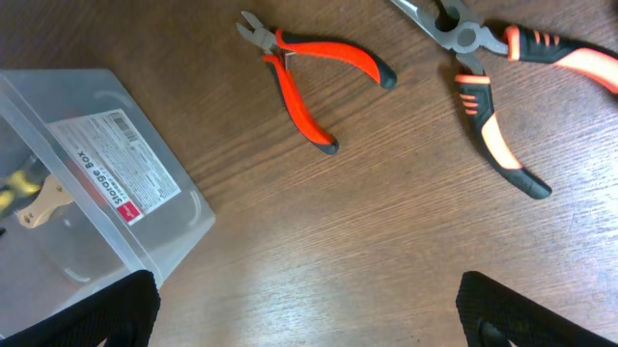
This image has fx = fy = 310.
> depth of the spot at pixel [534, 58]
A rough figure will do.
Approx. 0.16 meters
> Distance from the spot at pixel [187, 65] to the spot at pixel [357, 237]? A rough figure will do.
Approx. 0.20 meters
> From the camera's point of view, which is nearer: the spot at pixel [595, 88] or the spot at pixel [82, 131]?
The spot at pixel [595, 88]
> Along the viewing direction, how far away is the spot at pixel [594, 321]? A rough figure will do.
Approx. 0.23 meters
